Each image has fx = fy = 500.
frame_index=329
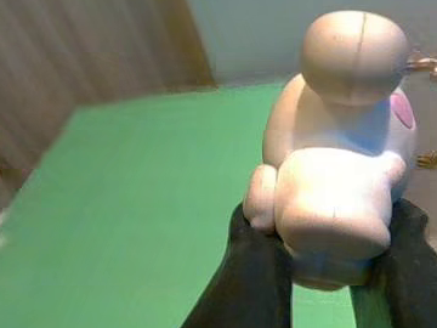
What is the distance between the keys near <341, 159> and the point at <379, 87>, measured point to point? Roughly 1.3 cm
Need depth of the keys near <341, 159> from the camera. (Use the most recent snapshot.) Roughly 7.9 cm
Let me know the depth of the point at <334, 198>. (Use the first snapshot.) Roughly 7.4 cm
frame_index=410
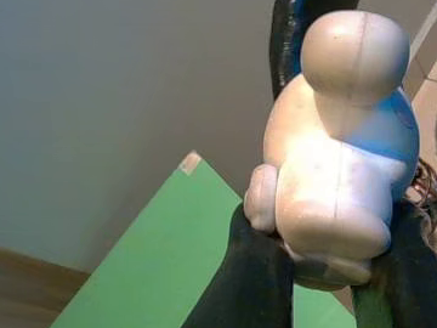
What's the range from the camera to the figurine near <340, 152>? Roughly 7.7 cm
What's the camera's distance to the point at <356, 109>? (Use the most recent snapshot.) Roughly 7.7 cm
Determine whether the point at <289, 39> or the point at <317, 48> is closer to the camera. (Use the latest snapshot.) The point at <317, 48>
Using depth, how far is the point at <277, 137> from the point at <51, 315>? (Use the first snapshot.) Roughly 41.9 cm
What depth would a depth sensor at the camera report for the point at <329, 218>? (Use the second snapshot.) Roughly 7.2 cm
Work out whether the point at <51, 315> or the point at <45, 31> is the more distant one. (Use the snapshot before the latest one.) The point at <45, 31>
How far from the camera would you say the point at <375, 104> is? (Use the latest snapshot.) Roughly 7.7 cm
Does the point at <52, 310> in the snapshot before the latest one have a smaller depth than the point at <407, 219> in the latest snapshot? No
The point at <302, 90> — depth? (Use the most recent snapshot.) Roughly 8.4 cm
